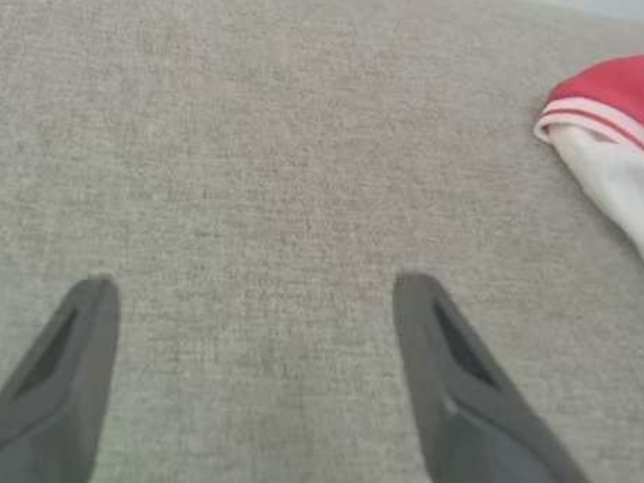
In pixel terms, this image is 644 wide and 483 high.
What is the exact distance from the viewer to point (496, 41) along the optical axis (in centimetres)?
28.8

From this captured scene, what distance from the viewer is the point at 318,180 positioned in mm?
187

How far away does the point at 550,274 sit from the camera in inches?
7.25

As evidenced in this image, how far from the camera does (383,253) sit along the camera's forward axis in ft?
0.569

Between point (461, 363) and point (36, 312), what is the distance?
0.088 metres

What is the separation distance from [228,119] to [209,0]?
7.7 cm

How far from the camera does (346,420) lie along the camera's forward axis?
0.138 meters

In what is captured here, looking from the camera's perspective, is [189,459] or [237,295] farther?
[237,295]

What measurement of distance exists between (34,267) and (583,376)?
4.93 inches

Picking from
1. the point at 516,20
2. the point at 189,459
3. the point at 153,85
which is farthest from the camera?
the point at 516,20

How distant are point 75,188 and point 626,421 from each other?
0.137m

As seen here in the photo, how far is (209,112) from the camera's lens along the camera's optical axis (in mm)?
196

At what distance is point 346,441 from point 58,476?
6.9 cm

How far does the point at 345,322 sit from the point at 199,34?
12.4cm

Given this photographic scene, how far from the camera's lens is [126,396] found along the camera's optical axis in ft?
0.423

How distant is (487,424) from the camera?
8.0 centimetres

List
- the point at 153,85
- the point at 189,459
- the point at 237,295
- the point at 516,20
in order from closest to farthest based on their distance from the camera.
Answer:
the point at 189,459
the point at 237,295
the point at 153,85
the point at 516,20

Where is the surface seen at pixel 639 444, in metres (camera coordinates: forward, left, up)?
(0.154, -0.068, -0.044)

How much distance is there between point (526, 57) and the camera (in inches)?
11.14

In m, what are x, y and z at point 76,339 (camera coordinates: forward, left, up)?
(0.088, 0.032, -0.013)

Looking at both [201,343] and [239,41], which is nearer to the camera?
[201,343]

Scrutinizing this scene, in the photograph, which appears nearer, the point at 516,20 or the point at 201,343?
the point at 201,343

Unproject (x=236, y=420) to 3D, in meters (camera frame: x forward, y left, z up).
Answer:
(0.132, 0.016, -0.034)
